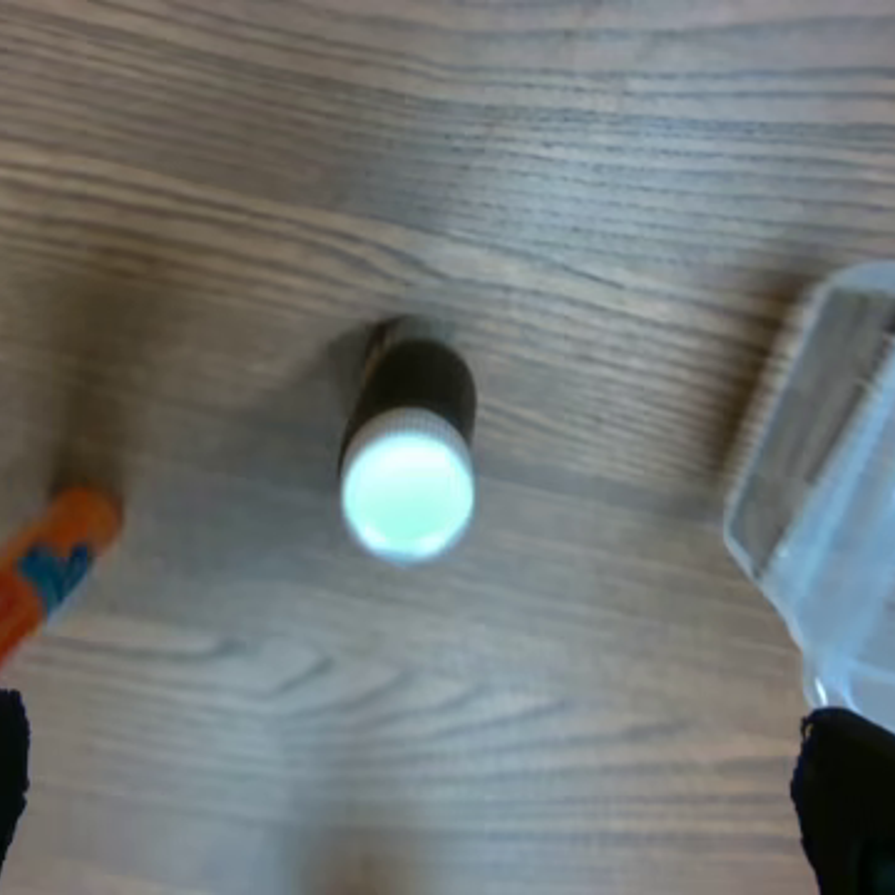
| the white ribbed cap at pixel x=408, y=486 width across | 2.9 cm |
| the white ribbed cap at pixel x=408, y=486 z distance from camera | 17.5 cm |
